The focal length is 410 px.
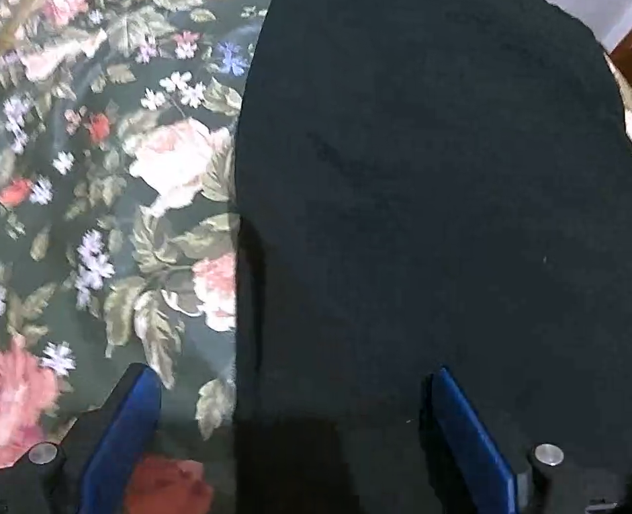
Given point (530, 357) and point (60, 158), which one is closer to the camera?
point (530, 357)

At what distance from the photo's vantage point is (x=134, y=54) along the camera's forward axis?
193mm

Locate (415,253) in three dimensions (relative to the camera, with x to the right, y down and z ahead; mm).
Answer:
(36, -1, 146)

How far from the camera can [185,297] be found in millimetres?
129

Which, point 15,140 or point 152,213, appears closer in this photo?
point 152,213

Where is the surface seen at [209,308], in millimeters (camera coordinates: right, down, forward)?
(-34, 16, 127)

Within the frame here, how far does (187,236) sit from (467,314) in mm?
103

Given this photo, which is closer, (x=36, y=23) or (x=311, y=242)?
(x=311, y=242)

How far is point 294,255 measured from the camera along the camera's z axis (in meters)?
0.136

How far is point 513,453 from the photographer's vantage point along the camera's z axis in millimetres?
72

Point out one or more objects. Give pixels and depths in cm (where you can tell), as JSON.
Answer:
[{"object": "floral cloth", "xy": [25, 199], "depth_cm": 17.0}, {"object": "black garment", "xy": [429, 164]}]

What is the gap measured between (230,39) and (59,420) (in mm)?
200

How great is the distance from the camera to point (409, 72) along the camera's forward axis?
192 mm

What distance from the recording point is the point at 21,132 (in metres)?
0.186

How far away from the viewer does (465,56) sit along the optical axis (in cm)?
21.2

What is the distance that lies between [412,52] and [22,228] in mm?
220

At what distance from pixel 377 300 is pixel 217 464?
7.2 cm

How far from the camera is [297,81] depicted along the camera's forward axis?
0.594ft
